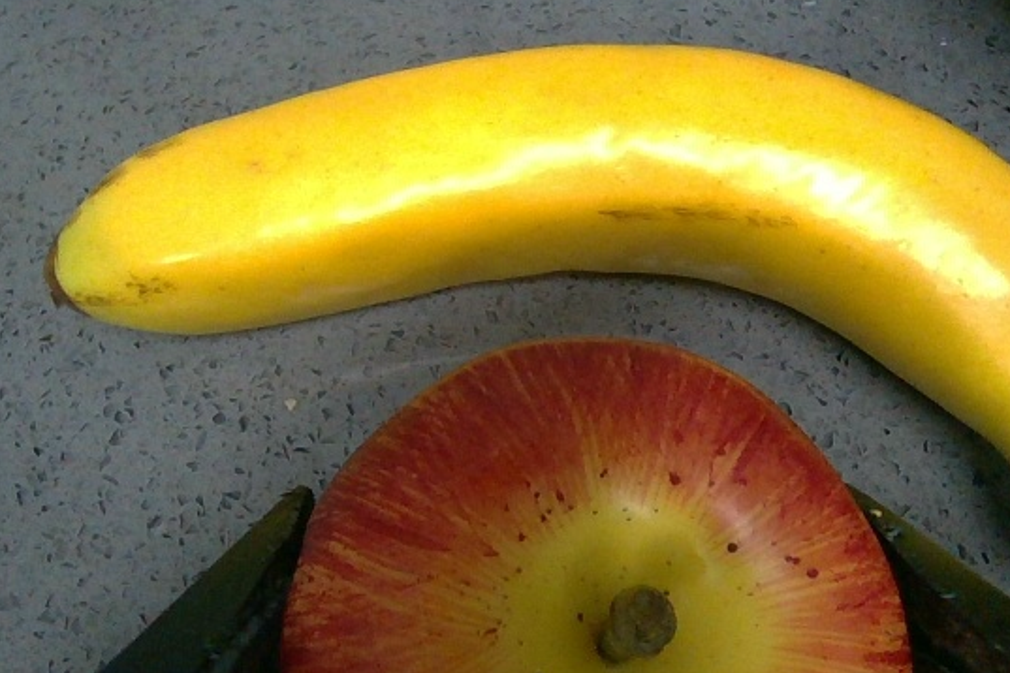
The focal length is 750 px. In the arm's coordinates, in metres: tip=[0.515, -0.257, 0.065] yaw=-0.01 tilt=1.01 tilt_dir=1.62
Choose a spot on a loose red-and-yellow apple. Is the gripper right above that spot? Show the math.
Loose red-and-yellow apple: at (599, 576)
Spot straight below the gripper: (557, 499)
Error right in the picture ≈ 0.003 m
Error up in the picture ≈ -0.015 m
Picture right, in the arm's axes = (cos(yaw), sin(yaw)) = (cos(-0.01), sin(-0.01)) = (1.000, -0.010)
Picture up, in the arm's axes = (-sin(yaw), cos(yaw)) = (0.010, 1.000)
Move = error right × picture right + error up × picture up = 0.003 × (1.000, -0.010) + (-0.015) × (0.010, 1.000) = (0.003, -0.015) m
Target = tip + move = (0.515, -0.257) + (0.003, -0.015) = (0.518, -0.272) m
Length of the move = √(0.003² + (-0.015)²) = 0.015 m
Lined up (within 0.02 m)? 0.015 < 0.02, so yes
